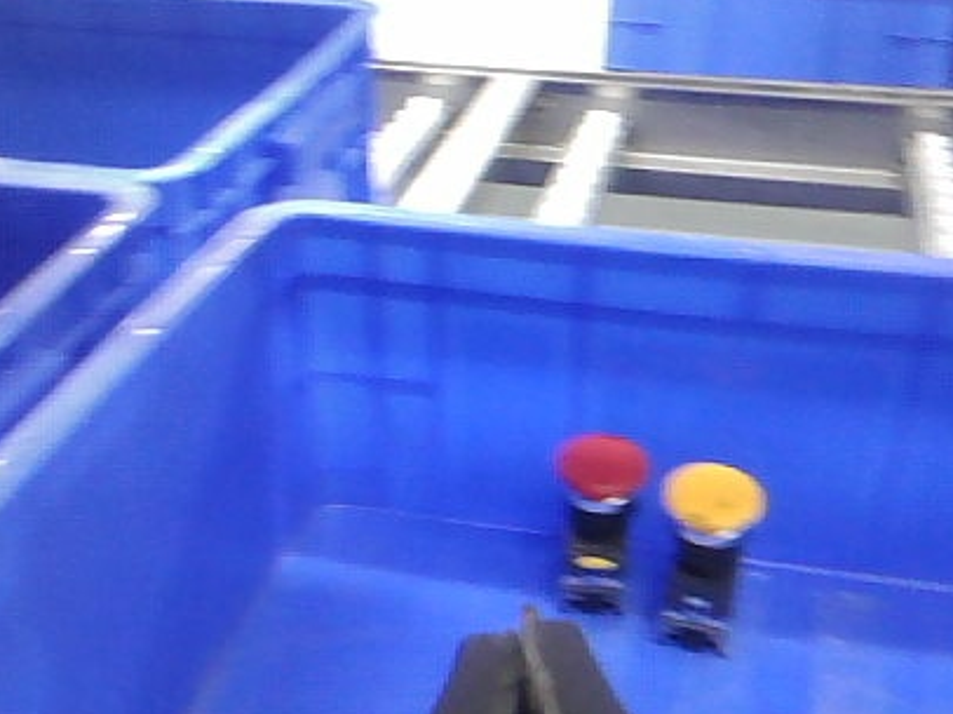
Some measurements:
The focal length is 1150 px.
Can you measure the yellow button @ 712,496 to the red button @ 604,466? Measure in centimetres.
4.4
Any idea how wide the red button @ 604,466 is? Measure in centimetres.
3.7
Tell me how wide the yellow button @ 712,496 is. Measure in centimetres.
3.9
